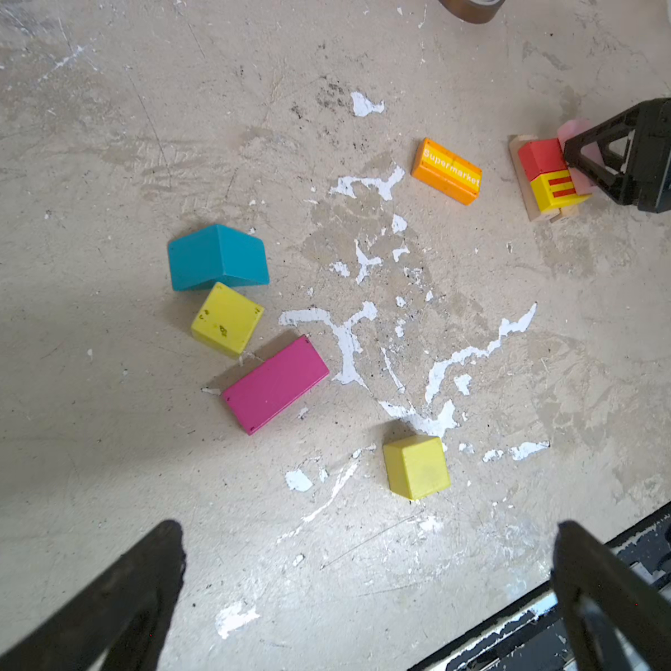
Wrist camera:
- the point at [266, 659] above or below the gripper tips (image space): Below
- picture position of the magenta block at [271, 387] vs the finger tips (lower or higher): Higher
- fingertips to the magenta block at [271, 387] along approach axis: 12.8 cm
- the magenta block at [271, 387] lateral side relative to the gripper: Left
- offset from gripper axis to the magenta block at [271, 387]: 5.6 cm left / 4.3 cm down
